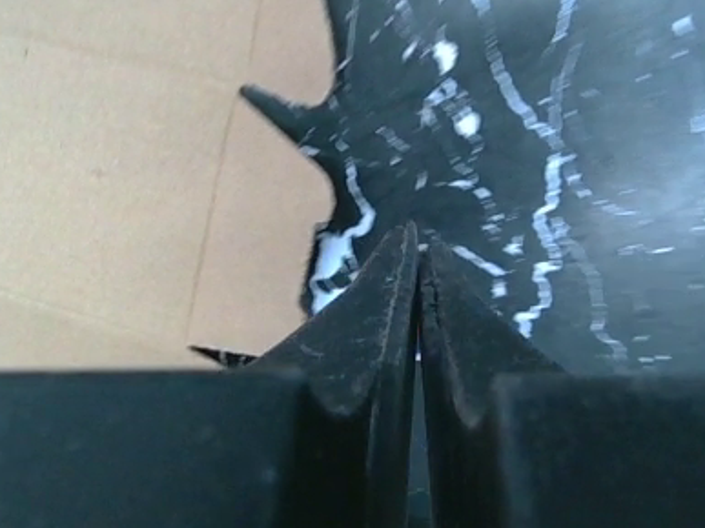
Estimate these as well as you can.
1. How far do the arm's fingertips sit from the cardboard at pixel column 77, row 201? Report lengths in cm.
15.5 centimeters
